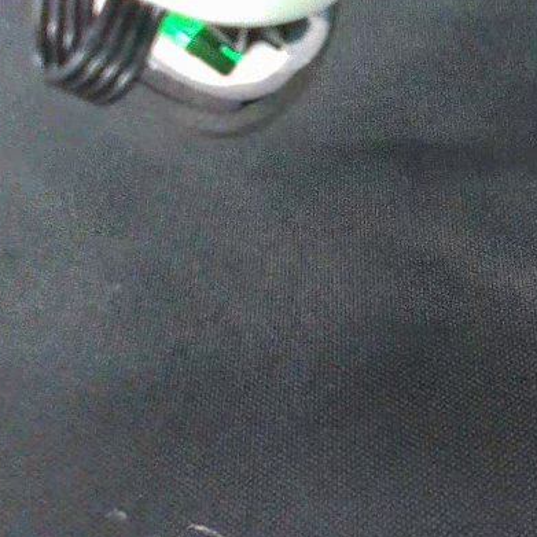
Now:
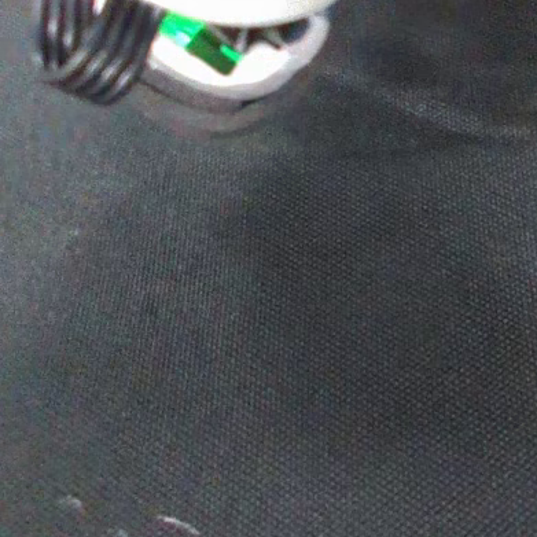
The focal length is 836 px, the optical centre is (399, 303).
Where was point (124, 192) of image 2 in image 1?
[156, 252]
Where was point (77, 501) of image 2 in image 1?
[122, 514]
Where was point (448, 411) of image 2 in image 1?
[432, 432]
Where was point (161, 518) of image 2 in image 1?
[193, 526]
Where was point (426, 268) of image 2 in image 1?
[413, 311]
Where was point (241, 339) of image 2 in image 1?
[257, 375]
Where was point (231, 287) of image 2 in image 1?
[248, 331]
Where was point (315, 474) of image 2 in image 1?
[320, 487]
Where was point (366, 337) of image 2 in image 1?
[362, 370]
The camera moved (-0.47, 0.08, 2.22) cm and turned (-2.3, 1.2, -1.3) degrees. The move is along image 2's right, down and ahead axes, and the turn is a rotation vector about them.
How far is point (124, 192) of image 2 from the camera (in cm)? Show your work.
Same point in image 1: (156, 252)
Lens distortion: small
Corrected for the turn = (156, 252) rotated by (2.3, -1.2, 1.3) degrees = (138, 212)
Disparity in y = 212 - 192 = 20 px
Pixels from centre = 212 - 303 = -91 px
Depth = (focal length × move down - pixels from centre × move ahead) / disparity = (836 × 0.08 - (-91) × 2.22) / 20 = (66.88 - (-202.02)) / 20 = 268.9 / 20 = 13.4 cm
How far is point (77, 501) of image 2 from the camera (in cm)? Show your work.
Same point in image 1: (122, 514)
Lens distortion: small
Corrected for the turn = (122, 514) rotated by (2.3, -1.2, 1.3) degrees = (101, 474)
Disparity in y = 474 - 501 = -27 px
Pixels from centre = 474 - 303 = 171 px
Depth = (focal length × move down - pixels from centre × move ahead) / disparity = (836 × 0.08 - 171 × 2.22) / (-27) = (66.88 - 379.62) / (-27) = -312.74 / (-27) = 11.6 cm
